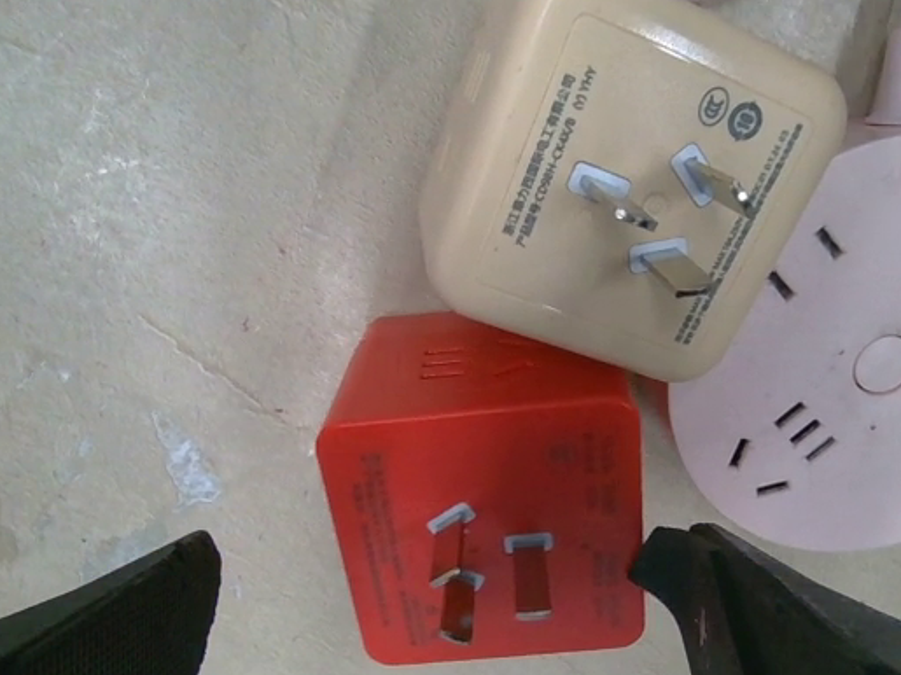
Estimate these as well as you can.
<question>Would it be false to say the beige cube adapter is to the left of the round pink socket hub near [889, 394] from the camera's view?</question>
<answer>No</answer>
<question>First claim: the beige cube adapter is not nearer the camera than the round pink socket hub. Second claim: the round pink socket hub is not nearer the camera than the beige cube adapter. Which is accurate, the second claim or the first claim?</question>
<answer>The second claim</answer>
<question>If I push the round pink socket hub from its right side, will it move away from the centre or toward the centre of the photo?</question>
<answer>Toward the centre</answer>
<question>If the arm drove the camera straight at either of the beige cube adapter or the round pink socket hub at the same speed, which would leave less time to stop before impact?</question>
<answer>The beige cube adapter</answer>
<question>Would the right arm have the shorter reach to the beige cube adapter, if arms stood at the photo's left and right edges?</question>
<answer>Yes</answer>
